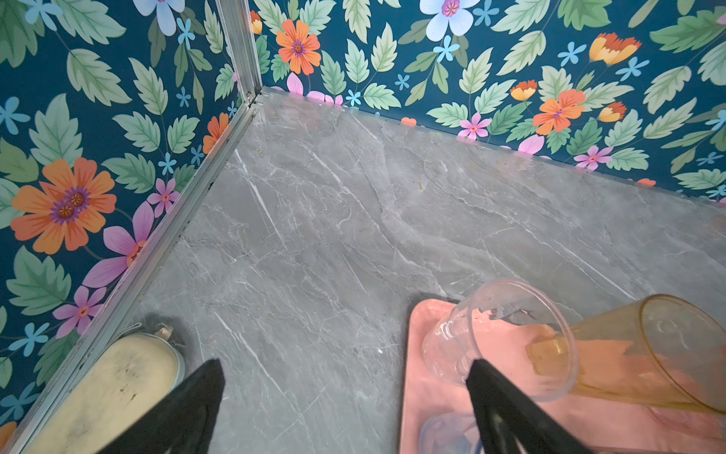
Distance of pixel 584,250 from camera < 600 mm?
yes
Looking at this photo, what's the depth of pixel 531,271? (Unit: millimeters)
383
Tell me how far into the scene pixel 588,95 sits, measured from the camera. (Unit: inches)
17.1
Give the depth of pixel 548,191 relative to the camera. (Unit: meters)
0.472
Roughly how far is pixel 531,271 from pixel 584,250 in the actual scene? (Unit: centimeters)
11.5
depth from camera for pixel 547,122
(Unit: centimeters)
48.2
